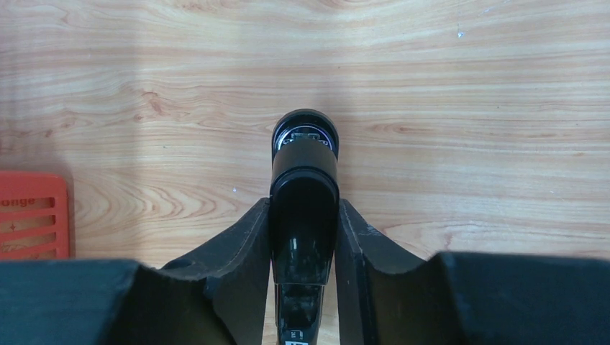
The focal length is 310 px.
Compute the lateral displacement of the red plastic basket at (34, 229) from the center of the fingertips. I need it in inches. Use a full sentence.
Laterally, the red plastic basket at (34, 229) lies away from the gripper tips by 7.9in left.
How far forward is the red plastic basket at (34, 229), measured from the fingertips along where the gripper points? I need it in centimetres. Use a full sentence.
Along the gripper's pointing direction, the red plastic basket at (34, 229) lies ahead of the fingertips by 3.3cm.
